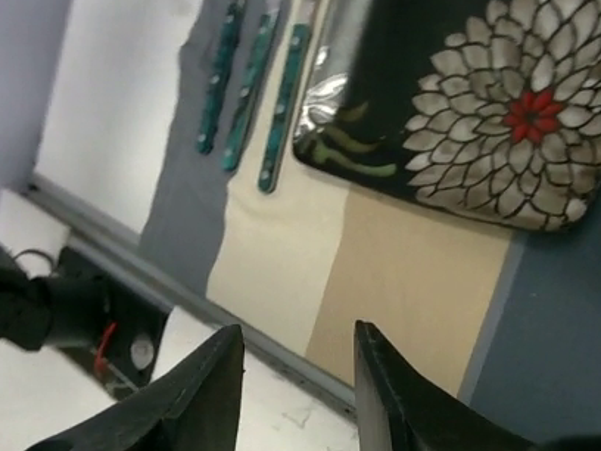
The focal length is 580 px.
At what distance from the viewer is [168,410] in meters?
0.09

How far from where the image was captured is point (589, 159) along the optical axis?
255 millimetres

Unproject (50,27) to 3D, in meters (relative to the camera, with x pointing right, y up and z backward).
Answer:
(-0.298, 0.236, -0.715)

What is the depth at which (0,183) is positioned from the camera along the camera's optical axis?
0.73 metres

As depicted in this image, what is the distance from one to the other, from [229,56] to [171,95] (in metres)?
0.08

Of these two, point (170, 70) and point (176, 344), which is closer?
point (176, 344)

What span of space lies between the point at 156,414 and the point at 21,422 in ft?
2.17

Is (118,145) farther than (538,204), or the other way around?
(118,145)

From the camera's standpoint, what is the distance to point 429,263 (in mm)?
317

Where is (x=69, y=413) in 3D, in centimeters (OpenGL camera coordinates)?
(-23.2, -18.9, -57.8)

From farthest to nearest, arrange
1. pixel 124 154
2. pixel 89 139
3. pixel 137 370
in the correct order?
pixel 89 139 → pixel 124 154 → pixel 137 370

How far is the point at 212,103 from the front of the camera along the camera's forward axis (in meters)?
0.46

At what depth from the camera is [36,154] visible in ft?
2.27

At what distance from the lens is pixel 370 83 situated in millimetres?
351

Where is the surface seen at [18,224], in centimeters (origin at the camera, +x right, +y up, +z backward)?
(-33.2, 0.0, -69.4)

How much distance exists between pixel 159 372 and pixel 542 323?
31.6cm

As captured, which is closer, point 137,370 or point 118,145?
point 137,370

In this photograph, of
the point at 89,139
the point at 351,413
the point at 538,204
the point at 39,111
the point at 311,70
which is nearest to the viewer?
the point at 538,204

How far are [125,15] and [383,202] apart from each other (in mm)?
377

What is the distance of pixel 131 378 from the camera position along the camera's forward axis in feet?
1.65

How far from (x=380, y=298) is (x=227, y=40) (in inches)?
9.39

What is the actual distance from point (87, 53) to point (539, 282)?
52.9 centimetres

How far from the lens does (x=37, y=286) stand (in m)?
0.48
